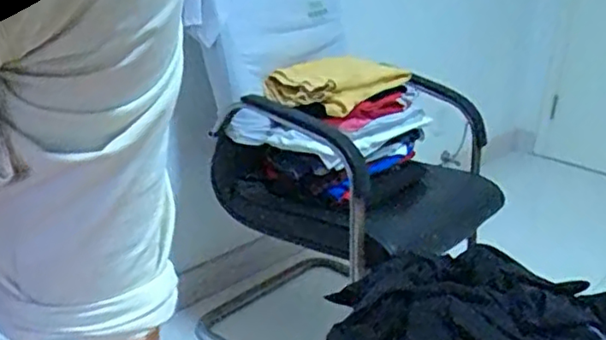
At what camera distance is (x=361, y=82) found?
149.8 cm

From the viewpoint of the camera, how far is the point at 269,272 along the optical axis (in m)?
1.42

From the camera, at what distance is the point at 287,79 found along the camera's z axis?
143.6 centimetres

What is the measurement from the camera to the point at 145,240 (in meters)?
0.34

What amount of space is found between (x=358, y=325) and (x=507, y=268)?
0.623 feet

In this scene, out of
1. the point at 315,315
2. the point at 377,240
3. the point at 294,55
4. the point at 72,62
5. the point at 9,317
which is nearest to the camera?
the point at 72,62

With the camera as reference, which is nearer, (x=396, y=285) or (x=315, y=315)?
(x=396, y=285)

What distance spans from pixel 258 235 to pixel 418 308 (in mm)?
734

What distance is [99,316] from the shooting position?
0.34m

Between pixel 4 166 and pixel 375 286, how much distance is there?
1.901 feet

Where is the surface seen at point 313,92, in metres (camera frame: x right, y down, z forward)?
(0.023, -0.165, 1.359)

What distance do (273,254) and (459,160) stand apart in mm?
1165

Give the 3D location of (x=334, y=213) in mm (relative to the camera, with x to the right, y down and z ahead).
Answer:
(64, 88, 1296)

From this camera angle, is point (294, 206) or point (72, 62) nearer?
point (72, 62)

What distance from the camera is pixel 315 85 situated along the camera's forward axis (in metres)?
1.38

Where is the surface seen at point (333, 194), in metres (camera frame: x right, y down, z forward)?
(0.063, 0.051, 1.323)

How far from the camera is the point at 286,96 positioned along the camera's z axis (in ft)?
4.62

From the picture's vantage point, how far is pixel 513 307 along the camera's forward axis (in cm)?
67.3

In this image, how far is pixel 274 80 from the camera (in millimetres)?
1448

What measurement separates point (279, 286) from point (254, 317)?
0.10 m

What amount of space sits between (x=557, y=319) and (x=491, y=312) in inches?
2.58

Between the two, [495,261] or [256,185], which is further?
[256,185]

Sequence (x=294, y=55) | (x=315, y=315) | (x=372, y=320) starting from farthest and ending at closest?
(x=294, y=55), (x=315, y=315), (x=372, y=320)
